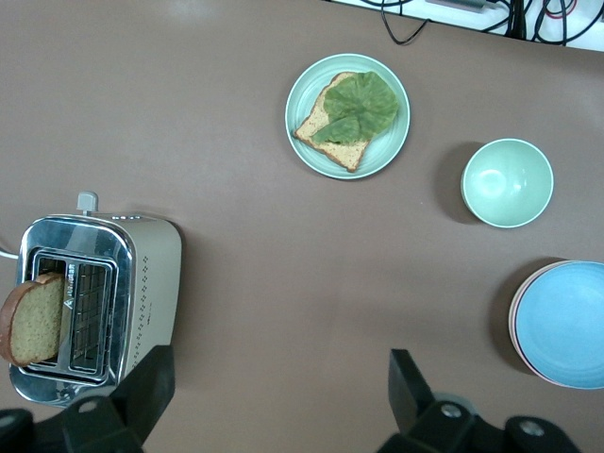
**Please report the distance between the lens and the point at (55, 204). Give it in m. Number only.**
0.637

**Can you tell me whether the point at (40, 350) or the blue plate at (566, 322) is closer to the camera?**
point at (40, 350)

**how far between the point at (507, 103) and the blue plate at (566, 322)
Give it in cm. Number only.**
37.1

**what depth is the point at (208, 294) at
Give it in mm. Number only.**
632

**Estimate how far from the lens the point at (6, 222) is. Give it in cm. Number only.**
64.2

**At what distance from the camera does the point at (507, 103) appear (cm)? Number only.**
59.6

